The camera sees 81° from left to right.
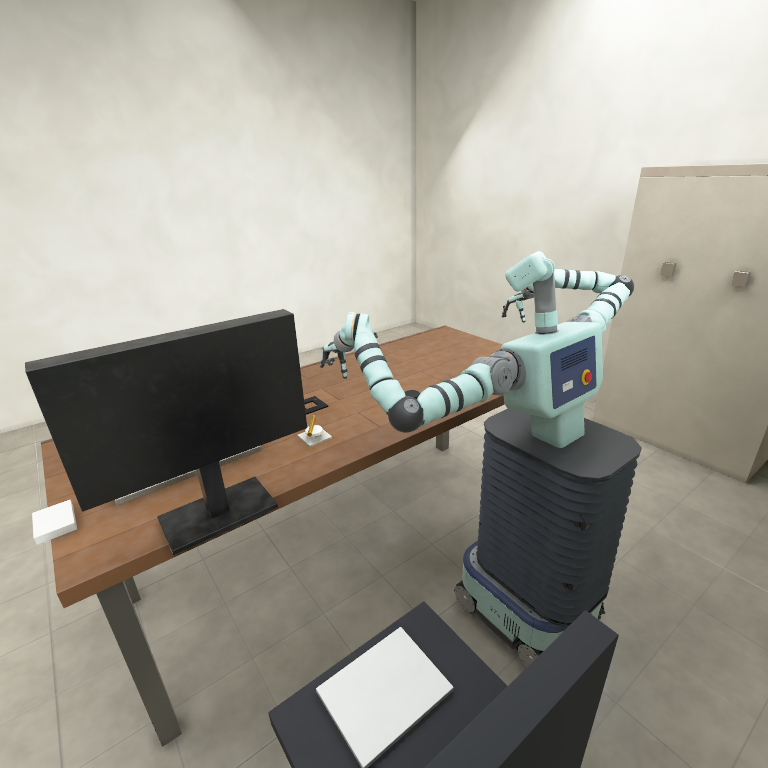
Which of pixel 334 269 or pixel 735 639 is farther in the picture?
pixel 334 269

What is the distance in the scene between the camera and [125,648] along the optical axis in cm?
122.3

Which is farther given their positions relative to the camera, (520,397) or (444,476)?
(444,476)

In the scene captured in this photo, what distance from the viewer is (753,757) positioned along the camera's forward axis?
52.97 inches

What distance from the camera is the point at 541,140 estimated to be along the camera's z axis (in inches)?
136.22

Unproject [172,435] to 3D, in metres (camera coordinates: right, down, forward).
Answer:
(-0.498, 0.121, 1.058)

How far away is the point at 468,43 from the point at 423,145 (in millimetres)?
907

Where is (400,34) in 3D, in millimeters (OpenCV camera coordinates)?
(149, -3161, 4063)

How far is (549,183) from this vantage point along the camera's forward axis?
350.5 centimetres

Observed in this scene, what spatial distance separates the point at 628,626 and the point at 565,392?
1.09 meters

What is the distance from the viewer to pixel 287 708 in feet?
3.42

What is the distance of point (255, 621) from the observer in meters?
1.81

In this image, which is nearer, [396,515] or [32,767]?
[32,767]

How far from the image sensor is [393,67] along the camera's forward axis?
4.12 meters

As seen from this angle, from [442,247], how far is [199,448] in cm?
398.7

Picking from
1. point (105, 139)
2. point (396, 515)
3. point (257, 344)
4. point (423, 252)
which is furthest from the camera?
point (423, 252)

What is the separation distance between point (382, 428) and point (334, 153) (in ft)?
10.93

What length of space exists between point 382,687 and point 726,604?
1583mm

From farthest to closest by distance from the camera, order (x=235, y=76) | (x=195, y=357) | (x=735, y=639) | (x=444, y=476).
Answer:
(x=235, y=76)
(x=444, y=476)
(x=735, y=639)
(x=195, y=357)

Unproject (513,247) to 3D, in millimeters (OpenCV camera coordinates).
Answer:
(1134, -1196, 3934)

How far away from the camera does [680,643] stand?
5.482 feet

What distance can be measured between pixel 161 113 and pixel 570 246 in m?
3.17

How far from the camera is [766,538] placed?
2120mm
